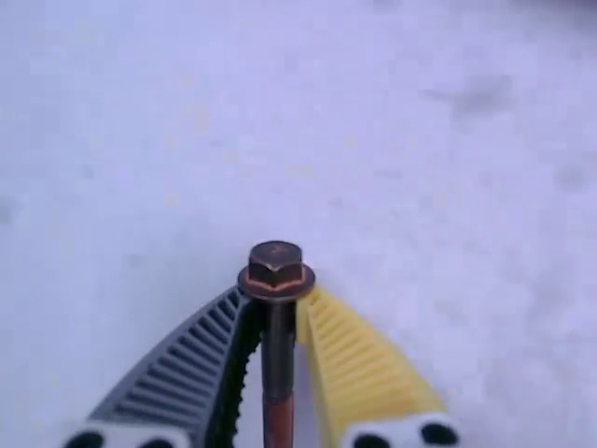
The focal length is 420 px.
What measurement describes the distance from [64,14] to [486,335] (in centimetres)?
16.2

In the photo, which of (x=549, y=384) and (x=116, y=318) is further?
(x=116, y=318)

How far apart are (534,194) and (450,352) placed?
0.169 feet

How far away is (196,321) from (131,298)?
57 mm

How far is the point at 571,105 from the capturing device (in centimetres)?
10.5

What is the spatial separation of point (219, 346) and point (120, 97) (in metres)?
0.087

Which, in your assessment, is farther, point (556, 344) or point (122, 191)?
point (122, 191)

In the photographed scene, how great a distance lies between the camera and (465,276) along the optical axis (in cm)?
12.1

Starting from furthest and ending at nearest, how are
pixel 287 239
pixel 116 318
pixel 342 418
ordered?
pixel 116 318
pixel 287 239
pixel 342 418

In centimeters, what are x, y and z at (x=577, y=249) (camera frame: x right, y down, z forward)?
(7.4, 0.7, 11.2)

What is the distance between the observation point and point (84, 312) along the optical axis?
158 millimetres

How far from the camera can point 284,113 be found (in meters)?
0.123

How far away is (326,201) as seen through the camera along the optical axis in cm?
12.6

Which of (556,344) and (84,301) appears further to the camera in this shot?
(84,301)

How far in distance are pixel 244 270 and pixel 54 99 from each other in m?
0.088

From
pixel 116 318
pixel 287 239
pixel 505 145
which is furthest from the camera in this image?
pixel 116 318

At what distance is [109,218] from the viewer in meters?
0.146

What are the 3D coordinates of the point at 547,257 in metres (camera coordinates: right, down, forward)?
(0.067, 0.009, 0.114)

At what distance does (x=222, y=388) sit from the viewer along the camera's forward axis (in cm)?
8.7

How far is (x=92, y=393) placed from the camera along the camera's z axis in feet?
0.544

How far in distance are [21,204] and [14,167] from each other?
1.4cm

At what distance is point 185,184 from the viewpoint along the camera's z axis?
13.6cm

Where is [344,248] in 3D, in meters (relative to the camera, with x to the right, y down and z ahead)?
(0.014, 0.007, 0.128)
